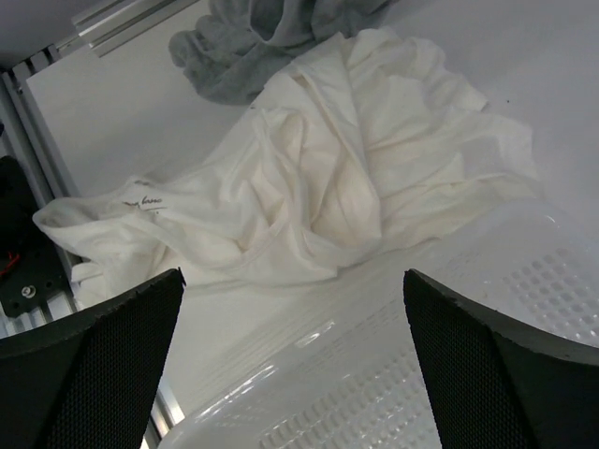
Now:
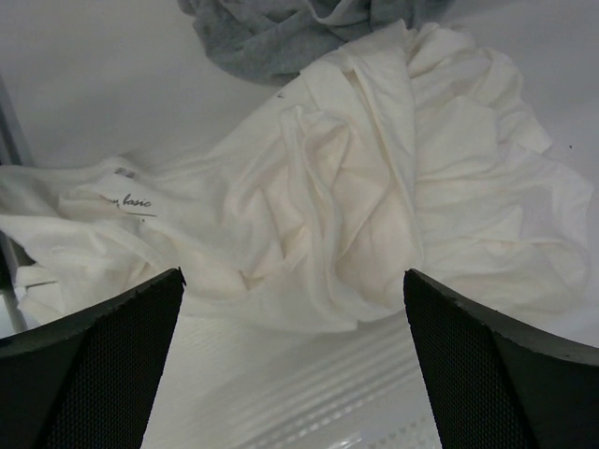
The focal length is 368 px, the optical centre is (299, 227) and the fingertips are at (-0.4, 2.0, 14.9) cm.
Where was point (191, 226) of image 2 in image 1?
[194, 211]
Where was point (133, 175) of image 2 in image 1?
[148, 183]
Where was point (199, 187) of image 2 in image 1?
[198, 183]
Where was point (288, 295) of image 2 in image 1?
[277, 254]
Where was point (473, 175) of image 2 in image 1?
[418, 136]
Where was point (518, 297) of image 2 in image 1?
[475, 227]
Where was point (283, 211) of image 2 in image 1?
[267, 193]
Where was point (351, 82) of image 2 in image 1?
[300, 83]
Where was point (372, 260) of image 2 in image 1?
[342, 216]
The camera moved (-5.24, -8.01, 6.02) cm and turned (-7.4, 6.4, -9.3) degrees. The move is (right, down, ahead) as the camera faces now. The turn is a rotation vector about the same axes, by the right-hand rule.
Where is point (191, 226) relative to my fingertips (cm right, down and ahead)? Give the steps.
In image 1: (194, 211)
Lens distortion: small
Corrected for the turn = (194, 211) rotated by (7.4, -6.4, 9.3) degrees = (154, 140)
Disparity in y = 140 - 226 = -86 px
Pixels from centre = 140 - 227 = -87 px
Depth = (focal length * move down - pixels from centre * move ahead) / disparity = (368 * (-8.01) - (-87) * 6.02) / (-86) = (-2947.68 - (-523.74)) / (-86) = -2423.94 / (-86) = 28.2 cm
Right of the camera = (x - centre x) * depth / focal length = (191 - 299) * 28.2 / 368 = -8.3 cm
Down from the camera = (y - centre y) * depth / focal length = (226 - 227) * 28.2 / 368 = -0.1 cm
From the fingertips = (right, down, depth) - fingertips = (-8.3, -0.1, 28.2) - (-0.4, 2.0, 14.9) = (-7.9, -2.1, 13.3) cm
Between the fingers? no
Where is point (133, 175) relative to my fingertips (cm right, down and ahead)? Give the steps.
In image 1: (148, 183)
Lens distortion: small
Corrected for the turn = (148, 183) rotated by (7.4, -6.4, 9.3) degrees = (106, 100)
Disparity in y = 100 - 175 = -75 px
Pixels from centre = 100 - 227 = -127 px
Depth = (focal length * move down - pixels from centre * move ahead) / disparity = (368 * (-8.01) - (-127) * 6.02) / (-75) = (-2947.68 - (-764.54)) / (-75) = -2183.14 / (-75) = 29.1 cm
Right of the camera = (x - centre x) * depth / focal length = (133 - 299) * 29.1 / 368 = -13.1 cm
Down from the camera = (y - centre y) * depth / focal length = (175 - 227) * 29.1 / 368 = -4.1 cm
From the fingertips = (right, down, depth) - fingertips = (-13.1, -4.1, 29.1) - (-0.4, 2.0, 14.9) = (-12.7, -6.1, 14.2) cm
Between the fingers? no
